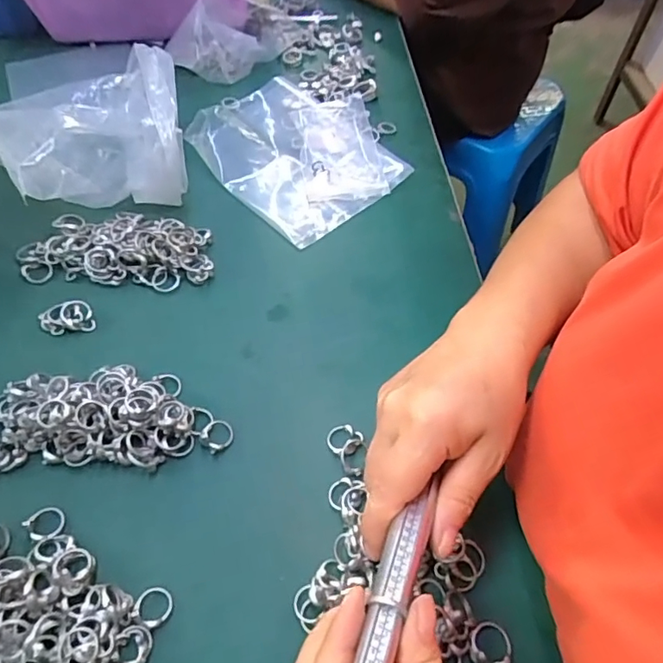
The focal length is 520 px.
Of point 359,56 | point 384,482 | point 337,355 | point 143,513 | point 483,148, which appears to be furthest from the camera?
point 483,148

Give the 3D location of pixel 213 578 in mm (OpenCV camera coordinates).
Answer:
(-72, 151, 319)

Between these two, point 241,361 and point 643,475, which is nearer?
point 643,475

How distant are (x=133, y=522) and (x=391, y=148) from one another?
42.3 cm

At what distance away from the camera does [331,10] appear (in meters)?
0.69

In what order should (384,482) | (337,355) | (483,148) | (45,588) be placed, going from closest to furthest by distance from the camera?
(384,482) < (45,588) < (337,355) < (483,148)

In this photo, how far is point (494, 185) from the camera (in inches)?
37.10

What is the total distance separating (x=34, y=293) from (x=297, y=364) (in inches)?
9.42

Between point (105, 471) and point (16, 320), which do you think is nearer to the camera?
point (105, 471)

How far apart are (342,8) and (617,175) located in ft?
1.71

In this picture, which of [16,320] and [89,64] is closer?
[16,320]

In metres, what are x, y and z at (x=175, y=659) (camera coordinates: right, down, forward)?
(-0.087, 0.183, 0.291)

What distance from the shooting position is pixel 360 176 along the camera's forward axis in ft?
1.70

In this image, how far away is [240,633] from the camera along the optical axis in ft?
0.99

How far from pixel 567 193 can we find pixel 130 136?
362 mm

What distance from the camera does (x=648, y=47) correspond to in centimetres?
143.3

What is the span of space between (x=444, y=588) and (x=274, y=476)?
129mm

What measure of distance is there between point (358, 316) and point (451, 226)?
13.2cm

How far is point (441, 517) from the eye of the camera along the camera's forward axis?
0.26m

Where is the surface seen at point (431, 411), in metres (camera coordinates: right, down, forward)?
(0.048, 0.039, 0.253)

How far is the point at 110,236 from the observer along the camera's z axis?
45.4cm

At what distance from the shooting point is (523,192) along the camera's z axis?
1107mm

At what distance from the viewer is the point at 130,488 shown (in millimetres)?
348
